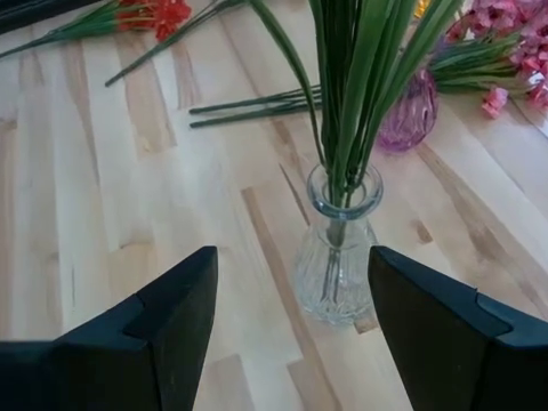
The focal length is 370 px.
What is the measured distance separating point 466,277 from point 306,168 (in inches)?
6.43

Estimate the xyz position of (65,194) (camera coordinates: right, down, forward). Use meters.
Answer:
(-0.215, -0.011, 0.376)

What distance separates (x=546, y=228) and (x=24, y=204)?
48.4 cm

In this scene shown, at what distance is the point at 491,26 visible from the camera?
332 mm

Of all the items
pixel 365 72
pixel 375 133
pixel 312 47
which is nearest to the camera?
pixel 365 72

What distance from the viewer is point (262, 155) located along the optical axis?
36.9 centimetres

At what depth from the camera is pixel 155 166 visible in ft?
1.25

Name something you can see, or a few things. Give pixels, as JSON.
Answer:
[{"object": "clear vase", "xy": [336, 257]}]

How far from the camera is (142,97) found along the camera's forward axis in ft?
1.42

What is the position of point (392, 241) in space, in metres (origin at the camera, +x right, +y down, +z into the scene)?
(0.098, 0.030, 0.309)

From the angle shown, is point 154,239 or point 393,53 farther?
point 154,239

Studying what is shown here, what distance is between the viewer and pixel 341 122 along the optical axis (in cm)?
13.8

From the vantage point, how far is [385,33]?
0.381ft

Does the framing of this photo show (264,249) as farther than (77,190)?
No

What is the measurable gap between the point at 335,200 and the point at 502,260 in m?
0.20

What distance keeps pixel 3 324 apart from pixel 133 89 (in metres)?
0.28

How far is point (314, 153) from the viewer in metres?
0.36

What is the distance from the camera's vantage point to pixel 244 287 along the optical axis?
0.30m
